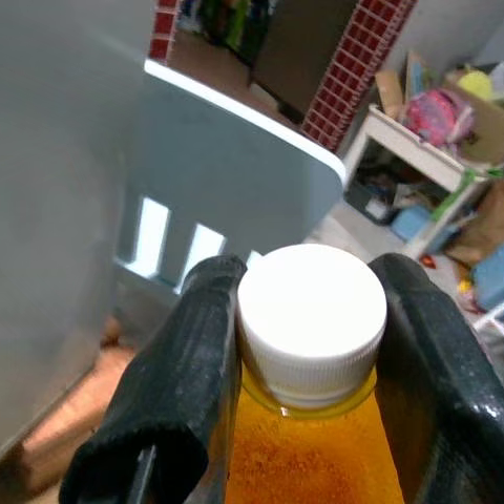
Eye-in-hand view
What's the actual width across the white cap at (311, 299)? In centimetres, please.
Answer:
About 2.5 centimetres, judging by the image.
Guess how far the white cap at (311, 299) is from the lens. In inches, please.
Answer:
3.1 inches or so.
